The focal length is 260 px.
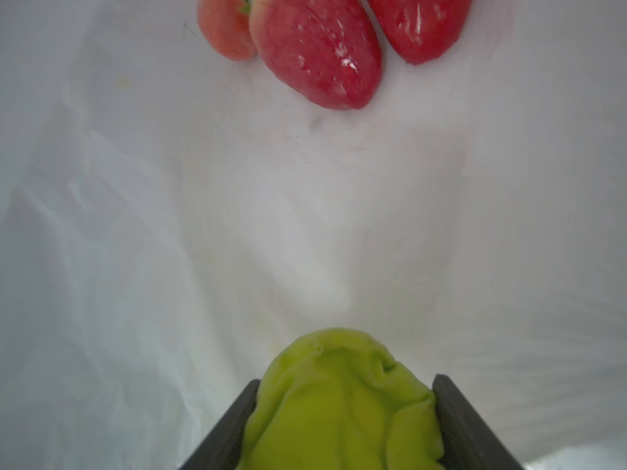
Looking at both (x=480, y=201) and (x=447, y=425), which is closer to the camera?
(x=447, y=425)

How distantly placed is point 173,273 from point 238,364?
0.096 m

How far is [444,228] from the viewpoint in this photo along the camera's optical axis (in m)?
0.130

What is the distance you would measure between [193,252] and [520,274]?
21.8cm

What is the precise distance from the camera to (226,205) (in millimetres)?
204

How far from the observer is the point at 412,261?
13.8 centimetres

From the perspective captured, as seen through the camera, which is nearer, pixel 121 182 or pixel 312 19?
pixel 312 19

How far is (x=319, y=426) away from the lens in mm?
67

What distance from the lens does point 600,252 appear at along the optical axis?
0.101 metres

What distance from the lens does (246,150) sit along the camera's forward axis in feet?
0.638

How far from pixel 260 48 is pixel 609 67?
0.160 metres

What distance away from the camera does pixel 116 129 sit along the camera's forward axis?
0.910 ft

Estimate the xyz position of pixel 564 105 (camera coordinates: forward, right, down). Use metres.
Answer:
(0.106, 0.104, -0.051)

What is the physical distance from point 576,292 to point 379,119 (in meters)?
0.116

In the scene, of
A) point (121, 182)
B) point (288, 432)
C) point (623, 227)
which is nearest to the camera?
point (288, 432)

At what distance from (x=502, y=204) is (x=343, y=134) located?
89 mm

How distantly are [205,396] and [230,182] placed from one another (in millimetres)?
158

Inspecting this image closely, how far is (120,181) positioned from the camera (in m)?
0.274

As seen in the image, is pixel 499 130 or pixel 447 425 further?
pixel 499 130

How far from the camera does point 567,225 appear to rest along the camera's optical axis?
0.348ft

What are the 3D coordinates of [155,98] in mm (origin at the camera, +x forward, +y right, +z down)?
(249, -145, -118)

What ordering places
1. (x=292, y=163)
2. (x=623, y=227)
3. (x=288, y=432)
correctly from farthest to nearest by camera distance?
(x=292, y=163), (x=623, y=227), (x=288, y=432)

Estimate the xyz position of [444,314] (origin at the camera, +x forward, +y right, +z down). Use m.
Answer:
(0.128, 0.065, 0.037)
